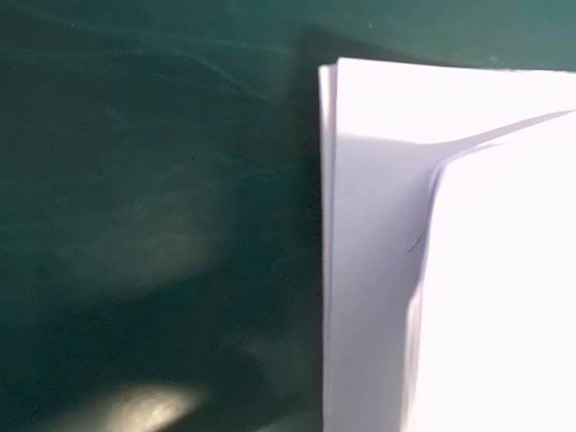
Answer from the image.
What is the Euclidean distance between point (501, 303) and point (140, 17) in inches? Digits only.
4.1
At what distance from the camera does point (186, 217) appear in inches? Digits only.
3.8
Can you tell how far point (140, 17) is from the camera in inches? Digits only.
3.4
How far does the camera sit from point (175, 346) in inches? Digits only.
3.9
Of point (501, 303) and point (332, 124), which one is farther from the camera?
point (501, 303)
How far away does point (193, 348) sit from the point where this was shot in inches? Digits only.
4.0
